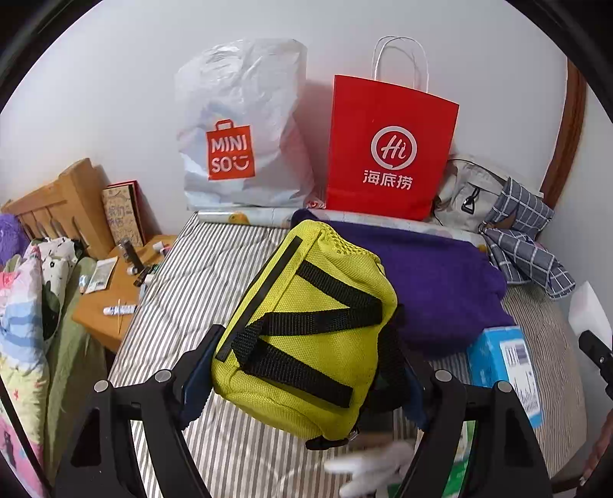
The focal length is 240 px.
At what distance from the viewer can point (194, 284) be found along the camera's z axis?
1.105 ft

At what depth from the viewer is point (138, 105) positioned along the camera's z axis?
1.258ft

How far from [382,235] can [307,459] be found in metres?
0.352

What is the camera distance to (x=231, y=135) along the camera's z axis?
321 millimetres

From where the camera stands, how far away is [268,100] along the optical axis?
0.292m

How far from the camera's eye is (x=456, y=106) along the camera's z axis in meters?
0.275

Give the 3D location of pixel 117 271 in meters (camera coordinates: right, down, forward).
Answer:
(-0.570, 0.014, 0.560)

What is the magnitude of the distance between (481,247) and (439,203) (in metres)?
0.138

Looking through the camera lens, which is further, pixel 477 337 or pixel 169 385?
pixel 477 337

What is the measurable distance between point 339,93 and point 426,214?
302 millimetres

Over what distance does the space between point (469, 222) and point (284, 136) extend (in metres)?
0.419

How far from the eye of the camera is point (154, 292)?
0.322 m

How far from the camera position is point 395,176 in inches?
15.58

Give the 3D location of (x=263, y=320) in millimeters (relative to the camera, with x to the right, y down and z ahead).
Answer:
(-16, 23, 97)

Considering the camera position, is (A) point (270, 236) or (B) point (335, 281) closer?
(B) point (335, 281)

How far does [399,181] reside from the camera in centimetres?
40.1

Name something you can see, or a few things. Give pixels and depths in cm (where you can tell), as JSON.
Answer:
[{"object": "white glove", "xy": [376, 471]}, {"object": "white wall", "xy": [115, 96]}, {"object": "red paper bag", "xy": [391, 149], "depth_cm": 35.9}]
